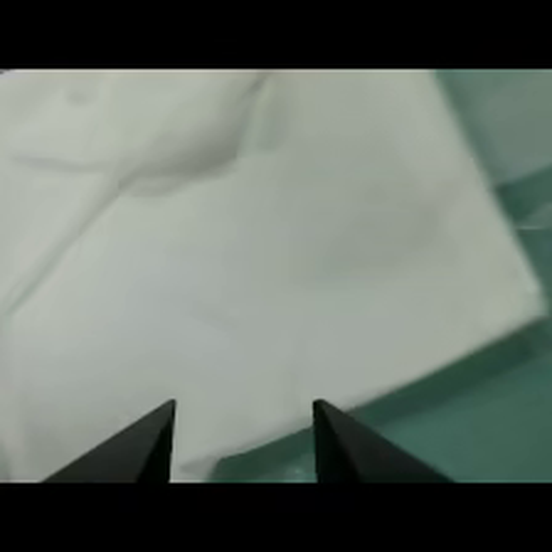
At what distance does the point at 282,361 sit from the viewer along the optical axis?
32.2 cm

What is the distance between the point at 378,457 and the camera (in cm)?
14.6

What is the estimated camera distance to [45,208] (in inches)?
18.16

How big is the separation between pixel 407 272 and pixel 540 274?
0.186ft

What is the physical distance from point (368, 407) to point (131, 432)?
6.36 inches

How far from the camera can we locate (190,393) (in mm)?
376

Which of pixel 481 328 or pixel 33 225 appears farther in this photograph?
pixel 33 225

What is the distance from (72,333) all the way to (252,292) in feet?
0.64

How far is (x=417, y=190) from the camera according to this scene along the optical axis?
261 millimetres

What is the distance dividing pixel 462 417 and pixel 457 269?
0.223ft

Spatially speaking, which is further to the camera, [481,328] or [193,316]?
[193,316]

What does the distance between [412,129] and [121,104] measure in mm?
212

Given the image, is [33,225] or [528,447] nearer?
[528,447]

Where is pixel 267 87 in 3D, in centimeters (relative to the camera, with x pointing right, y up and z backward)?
(1.5, 12.0, -30.8)

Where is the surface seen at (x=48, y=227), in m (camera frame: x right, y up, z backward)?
(-0.157, 0.065, -0.463)

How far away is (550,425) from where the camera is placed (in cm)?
23.7

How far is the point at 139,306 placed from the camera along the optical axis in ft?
1.31

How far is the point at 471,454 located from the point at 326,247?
0.12 metres

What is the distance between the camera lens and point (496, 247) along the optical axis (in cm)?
24.1

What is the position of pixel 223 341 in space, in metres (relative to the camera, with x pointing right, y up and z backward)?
(-0.010, -0.022, -0.350)

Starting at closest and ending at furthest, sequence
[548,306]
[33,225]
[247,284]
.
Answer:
[548,306], [247,284], [33,225]

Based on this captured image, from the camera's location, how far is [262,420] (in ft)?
1.11

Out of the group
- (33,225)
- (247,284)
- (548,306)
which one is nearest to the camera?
(548,306)
